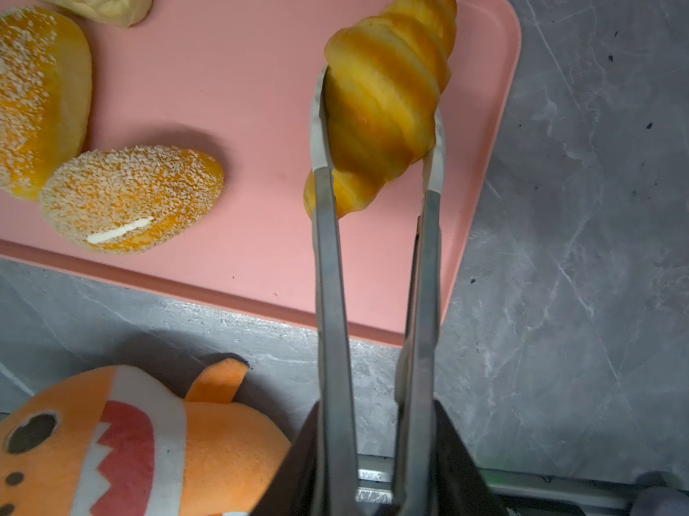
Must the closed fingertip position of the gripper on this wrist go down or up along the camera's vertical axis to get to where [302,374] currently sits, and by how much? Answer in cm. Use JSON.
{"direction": "down", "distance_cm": 4.8}

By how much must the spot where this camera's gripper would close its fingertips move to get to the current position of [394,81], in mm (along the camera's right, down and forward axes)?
(14, -125, 36)

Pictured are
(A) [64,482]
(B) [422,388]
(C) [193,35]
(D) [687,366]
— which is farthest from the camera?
(D) [687,366]

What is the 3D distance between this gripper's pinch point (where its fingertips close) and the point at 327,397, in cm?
3.3

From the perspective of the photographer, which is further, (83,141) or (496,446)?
(496,446)

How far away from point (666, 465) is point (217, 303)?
0.468 meters

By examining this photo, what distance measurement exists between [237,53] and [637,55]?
32.5 centimetres

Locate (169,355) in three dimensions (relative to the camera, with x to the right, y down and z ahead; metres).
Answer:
(-0.144, 0.076, 0.262)

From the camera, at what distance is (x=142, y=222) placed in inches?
7.86

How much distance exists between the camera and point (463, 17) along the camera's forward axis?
20.9cm

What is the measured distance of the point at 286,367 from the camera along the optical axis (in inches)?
10.33

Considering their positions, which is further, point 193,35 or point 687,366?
point 687,366

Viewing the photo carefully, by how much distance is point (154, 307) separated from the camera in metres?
0.256

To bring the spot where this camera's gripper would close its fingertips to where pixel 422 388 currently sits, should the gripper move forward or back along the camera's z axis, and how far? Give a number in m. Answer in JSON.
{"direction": "back", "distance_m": 0.023}

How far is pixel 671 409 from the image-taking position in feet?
0.867

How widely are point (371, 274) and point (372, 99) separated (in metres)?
0.139

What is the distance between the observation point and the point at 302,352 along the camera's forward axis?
10.24 inches

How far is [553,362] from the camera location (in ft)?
0.847

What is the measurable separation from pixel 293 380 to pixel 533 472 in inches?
9.91

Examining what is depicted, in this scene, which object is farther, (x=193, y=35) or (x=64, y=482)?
(x=193, y=35)

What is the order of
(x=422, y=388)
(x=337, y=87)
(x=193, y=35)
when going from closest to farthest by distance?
(x=422, y=388) < (x=337, y=87) < (x=193, y=35)

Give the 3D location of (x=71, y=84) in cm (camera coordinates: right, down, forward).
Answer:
(-17.2, -10.4, 20.2)

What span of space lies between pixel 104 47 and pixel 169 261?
148mm

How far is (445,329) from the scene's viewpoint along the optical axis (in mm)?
255

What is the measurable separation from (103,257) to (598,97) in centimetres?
42.0

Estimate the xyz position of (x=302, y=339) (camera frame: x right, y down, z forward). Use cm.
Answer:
(-3.4, 6.6, 25.8)

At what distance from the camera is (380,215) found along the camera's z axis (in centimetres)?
23.6
